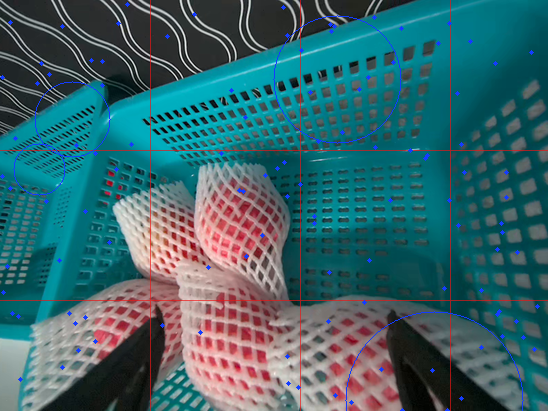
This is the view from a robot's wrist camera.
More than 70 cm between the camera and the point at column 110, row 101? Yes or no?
no

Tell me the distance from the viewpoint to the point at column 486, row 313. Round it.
14 cm

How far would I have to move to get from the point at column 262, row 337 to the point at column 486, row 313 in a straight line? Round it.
14 cm

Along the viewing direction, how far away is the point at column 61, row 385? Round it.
16 cm

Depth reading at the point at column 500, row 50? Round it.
12 cm

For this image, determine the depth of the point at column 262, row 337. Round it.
15 cm

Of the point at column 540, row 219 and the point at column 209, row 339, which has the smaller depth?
the point at column 540, row 219

